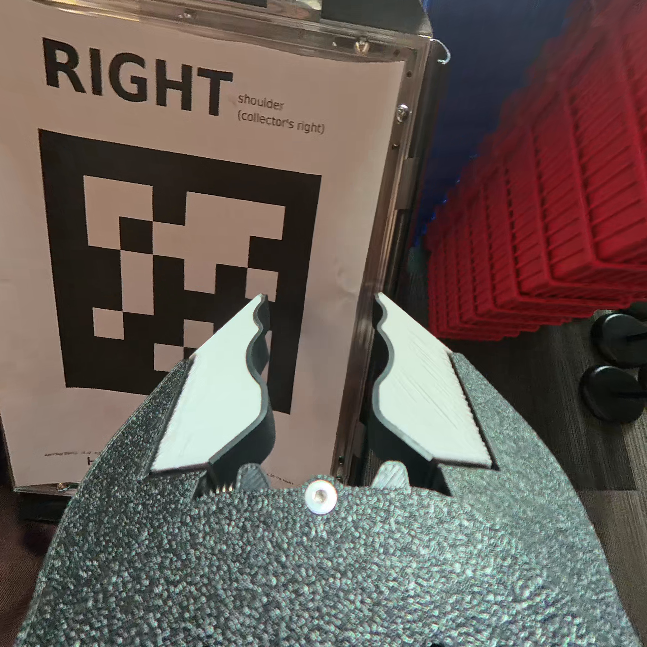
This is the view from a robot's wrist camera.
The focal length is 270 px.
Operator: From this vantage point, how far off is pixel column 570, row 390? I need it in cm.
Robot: 114.7 centimetres.
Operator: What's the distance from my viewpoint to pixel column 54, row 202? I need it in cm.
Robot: 15.0 centimetres.
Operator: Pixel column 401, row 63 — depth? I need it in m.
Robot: 0.130 metres.
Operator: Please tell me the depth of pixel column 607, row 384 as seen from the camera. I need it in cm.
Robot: 112.2 centimetres.
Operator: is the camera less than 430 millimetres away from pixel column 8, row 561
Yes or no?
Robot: Yes.
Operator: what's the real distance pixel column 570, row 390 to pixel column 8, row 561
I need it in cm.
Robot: 158.6 centimetres.
